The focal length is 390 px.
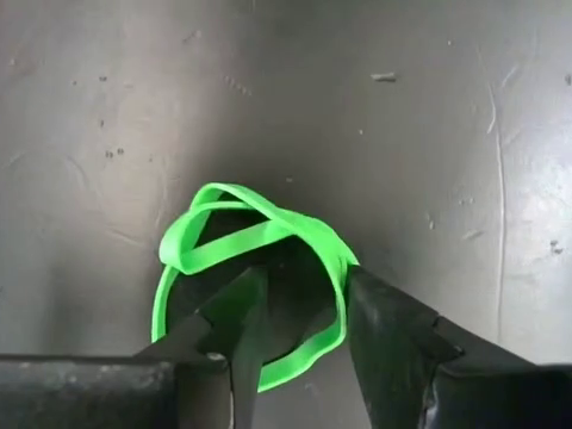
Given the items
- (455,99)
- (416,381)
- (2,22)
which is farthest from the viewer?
(455,99)

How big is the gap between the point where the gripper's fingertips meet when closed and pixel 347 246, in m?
0.019

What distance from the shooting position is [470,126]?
0.395ft

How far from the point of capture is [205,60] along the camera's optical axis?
10.6 centimetres

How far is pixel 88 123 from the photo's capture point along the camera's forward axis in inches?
3.98

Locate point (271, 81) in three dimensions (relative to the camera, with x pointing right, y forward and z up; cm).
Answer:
(-0.4, 10.9, 3.7)

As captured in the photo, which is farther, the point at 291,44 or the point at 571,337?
the point at 571,337

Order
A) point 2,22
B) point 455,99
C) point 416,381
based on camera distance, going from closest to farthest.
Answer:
1. point 416,381
2. point 2,22
3. point 455,99

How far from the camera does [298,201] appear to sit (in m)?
0.112

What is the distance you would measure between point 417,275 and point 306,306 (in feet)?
0.118

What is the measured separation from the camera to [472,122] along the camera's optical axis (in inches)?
4.74

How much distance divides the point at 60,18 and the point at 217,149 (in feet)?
0.177

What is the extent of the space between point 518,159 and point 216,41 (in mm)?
98

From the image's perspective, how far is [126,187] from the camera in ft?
0.340

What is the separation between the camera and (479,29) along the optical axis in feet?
0.391

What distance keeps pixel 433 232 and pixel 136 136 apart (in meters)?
0.091

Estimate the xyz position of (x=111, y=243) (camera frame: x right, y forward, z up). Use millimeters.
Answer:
(-49, 104, -8)

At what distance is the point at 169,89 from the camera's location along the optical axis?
0.342ft

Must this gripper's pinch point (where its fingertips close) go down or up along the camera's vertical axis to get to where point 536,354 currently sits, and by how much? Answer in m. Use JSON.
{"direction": "down", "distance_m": 0.025}

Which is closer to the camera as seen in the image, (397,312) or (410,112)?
(397,312)

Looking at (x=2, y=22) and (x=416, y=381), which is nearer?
(x=416, y=381)

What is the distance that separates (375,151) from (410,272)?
38 millimetres

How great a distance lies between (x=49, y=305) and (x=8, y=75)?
0.206 feet

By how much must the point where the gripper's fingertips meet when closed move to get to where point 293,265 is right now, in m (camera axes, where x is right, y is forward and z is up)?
(0.000, 0.000, 0.006)

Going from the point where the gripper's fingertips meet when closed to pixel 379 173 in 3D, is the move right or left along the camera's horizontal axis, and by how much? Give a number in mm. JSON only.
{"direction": "right", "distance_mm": 25}

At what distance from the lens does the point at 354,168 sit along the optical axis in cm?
11.5

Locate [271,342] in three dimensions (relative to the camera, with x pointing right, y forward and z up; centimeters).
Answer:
(-0.4, 11.1, -3.7)
